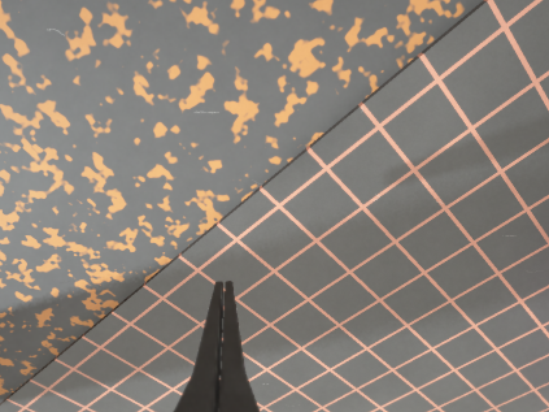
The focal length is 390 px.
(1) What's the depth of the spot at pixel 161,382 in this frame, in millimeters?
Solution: 238
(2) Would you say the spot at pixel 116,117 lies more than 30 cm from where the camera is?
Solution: no
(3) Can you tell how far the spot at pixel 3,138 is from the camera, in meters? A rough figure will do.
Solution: 0.16
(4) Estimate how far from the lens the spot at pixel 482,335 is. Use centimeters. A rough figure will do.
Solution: 23
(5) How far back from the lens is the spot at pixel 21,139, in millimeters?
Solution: 156
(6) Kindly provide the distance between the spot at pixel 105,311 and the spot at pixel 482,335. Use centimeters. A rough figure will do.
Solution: 21
